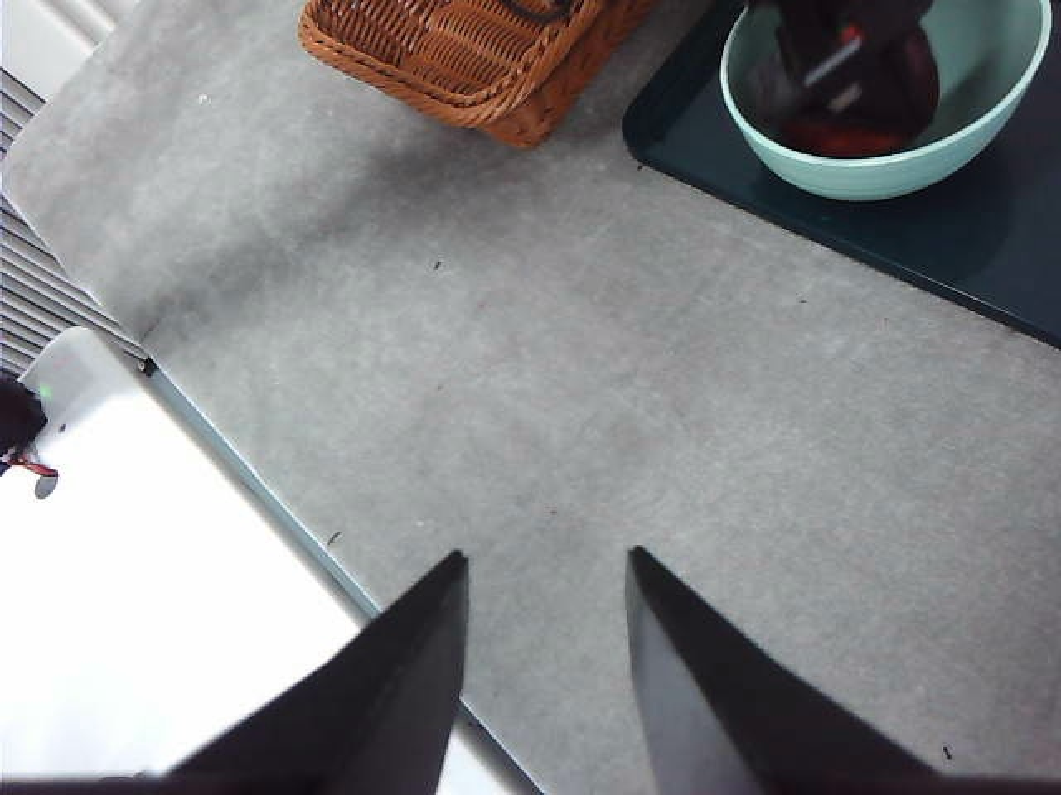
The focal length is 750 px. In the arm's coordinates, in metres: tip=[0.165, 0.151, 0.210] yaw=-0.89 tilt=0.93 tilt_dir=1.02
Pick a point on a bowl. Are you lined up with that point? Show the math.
Bowl: at (978, 143)
Spot straight below the gripper: (747, 699)
Offset right in the image ≈ 0.113 m
Offset up in the image ≈ 0.183 m
Image right, in the arm's axes = (cos(yaw), sin(yaw)) = (cos(-0.89), sin(-0.89)) = (0.629, -0.777)
Image up, in the arm's axes = (-sin(yaw), cos(yaw)) = (0.777, 0.629)
Move = offset right × image right + offset up × image up = 0.113 × (0.629, -0.777) + 0.183 × (0.777, 0.629) = (0.213, 0.027) m
New position = tip + move = (0.165, 0.151) + (0.213, 0.027) = (0.378, 0.178) m
Length of the move = √(0.213² + 0.027²) = 0.215 m
Lined up (within 0.02 m)? 0.215 ≥ 0.02, so no
